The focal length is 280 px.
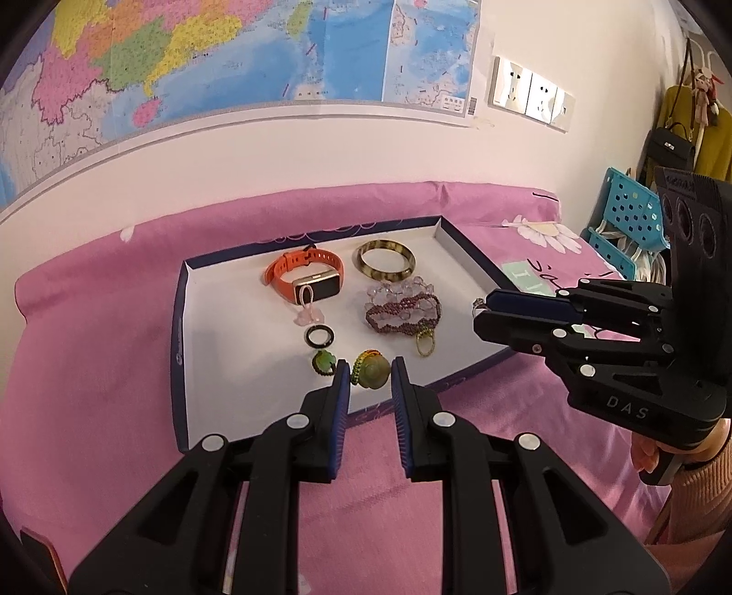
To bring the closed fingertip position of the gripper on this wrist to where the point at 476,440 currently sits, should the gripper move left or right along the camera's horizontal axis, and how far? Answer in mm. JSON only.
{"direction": "right", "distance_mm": 31}

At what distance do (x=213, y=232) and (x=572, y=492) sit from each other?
36.1 centimetres

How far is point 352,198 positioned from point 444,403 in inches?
10.42

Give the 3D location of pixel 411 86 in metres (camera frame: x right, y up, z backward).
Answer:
(0.055, 0.263, -0.280)

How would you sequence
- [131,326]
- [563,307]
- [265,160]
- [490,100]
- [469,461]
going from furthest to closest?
1. [490,100]
2. [265,160]
3. [131,326]
4. [563,307]
5. [469,461]

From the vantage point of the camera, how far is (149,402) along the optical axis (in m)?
0.156

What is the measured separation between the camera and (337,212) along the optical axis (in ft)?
1.125

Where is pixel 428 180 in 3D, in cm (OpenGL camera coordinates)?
(9.0, 17.3, -39.0)

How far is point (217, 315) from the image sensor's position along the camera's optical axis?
22.2 centimetres

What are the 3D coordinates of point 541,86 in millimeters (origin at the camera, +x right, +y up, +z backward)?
(301, 363, -315)

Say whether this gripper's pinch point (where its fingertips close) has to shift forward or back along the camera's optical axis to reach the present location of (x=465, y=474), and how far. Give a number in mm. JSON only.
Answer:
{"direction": "back", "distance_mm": 74}

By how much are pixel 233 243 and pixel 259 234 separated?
0.114 ft

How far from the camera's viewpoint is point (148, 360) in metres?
0.180

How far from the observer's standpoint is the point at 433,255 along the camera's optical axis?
318mm

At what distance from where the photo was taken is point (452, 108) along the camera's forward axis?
318 mm

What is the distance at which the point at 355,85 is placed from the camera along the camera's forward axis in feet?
0.852

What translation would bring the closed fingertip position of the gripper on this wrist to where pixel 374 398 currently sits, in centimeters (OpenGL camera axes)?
(0.5, -3.8, -5.8)

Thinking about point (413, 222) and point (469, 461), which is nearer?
point (469, 461)

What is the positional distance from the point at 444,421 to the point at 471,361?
0.155m

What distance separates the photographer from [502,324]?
135 mm

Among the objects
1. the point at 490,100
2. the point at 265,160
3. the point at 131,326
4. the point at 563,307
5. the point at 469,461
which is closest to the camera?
the point at 469,461

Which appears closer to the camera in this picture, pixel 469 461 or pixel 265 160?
pixel 469 461

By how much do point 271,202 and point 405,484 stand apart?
312 millimetres

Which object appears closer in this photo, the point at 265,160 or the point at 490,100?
the point at 265,160

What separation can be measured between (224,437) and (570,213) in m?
0.844

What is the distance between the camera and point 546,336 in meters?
0.118

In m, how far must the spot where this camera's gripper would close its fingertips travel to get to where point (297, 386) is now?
0.082
